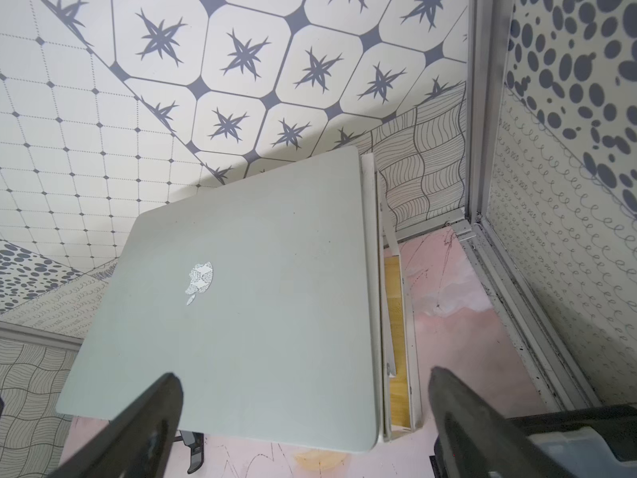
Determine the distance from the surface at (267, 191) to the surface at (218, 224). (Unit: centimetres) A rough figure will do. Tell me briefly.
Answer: Just about 6 centimeters.
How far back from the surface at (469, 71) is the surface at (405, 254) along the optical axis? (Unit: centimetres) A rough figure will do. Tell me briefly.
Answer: 21 centimeters, approximately.
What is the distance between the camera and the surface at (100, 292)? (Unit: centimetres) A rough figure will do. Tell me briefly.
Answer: It's about 63 centimeters away.
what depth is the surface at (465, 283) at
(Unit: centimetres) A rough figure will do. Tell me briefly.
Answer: 51 centimeters from the camera.
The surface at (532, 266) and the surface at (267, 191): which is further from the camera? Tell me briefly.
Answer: It would be the surface at (532, 266).
